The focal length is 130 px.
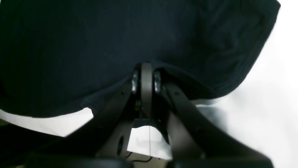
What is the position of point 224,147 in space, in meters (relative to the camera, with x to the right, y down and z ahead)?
(0.029, 0.025, 0.049)

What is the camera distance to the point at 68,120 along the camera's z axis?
0.280 m

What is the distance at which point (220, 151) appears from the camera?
0.048m

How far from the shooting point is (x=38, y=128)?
0.324 meters

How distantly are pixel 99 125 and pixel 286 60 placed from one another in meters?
0.257

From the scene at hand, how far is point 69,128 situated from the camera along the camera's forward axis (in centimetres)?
28.7

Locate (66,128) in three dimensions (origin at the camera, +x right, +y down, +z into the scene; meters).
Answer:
(-0.188, 0.100, 0.289)

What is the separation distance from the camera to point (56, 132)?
0.304m

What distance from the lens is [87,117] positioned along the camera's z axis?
0.251m

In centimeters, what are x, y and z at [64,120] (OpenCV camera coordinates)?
(-19.0, 8.1, 28.5)

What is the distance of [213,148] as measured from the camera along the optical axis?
48 millimetres

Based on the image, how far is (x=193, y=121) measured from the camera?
63mm

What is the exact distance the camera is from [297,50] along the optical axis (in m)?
0.177
